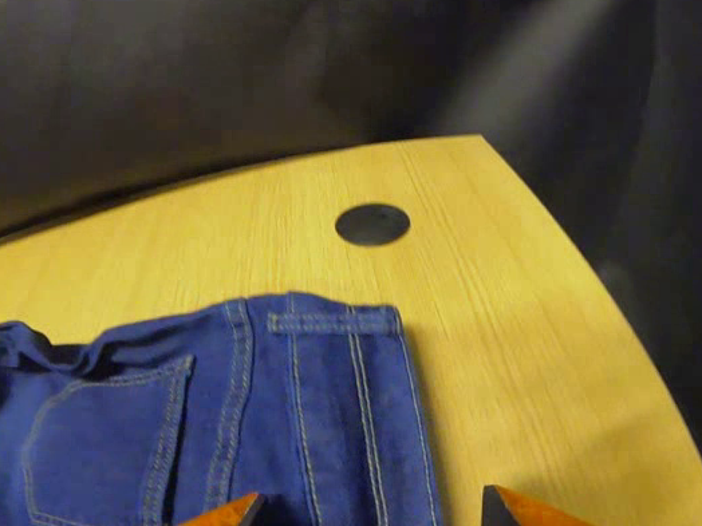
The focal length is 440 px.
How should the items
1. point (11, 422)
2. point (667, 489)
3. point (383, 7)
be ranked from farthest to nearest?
point (383, 7)
point (11, 422)
point (667, 489)

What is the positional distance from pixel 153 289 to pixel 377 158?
25.2 cm

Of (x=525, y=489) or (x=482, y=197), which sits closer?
(x=525, y=489)

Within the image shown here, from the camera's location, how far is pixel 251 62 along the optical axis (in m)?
0.348

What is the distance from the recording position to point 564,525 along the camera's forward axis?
0.093 m

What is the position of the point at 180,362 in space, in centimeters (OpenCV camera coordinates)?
(-9.5, 5.9, 21.8)

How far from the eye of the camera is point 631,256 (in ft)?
1.765

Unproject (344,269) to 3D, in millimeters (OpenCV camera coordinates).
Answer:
(-4, 5, 297)

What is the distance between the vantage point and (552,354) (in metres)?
0.222

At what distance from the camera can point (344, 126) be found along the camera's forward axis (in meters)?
0.423

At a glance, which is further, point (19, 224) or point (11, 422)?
point (19, 224)

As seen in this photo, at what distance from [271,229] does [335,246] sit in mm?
62

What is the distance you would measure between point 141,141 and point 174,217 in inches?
3.99

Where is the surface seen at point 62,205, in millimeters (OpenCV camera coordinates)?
(-325, -87, 404)

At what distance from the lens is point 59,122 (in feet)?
1.087

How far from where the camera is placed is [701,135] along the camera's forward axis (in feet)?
1.240

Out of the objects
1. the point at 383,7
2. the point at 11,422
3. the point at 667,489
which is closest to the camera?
the point at 667,489

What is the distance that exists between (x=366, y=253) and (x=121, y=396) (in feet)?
0.639

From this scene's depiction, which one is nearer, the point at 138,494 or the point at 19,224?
the point at 138,494

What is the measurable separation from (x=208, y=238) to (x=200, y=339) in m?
0.147

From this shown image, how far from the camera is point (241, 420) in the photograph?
18.6cm

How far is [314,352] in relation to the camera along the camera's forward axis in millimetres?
203

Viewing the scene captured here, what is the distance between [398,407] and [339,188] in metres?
0.252
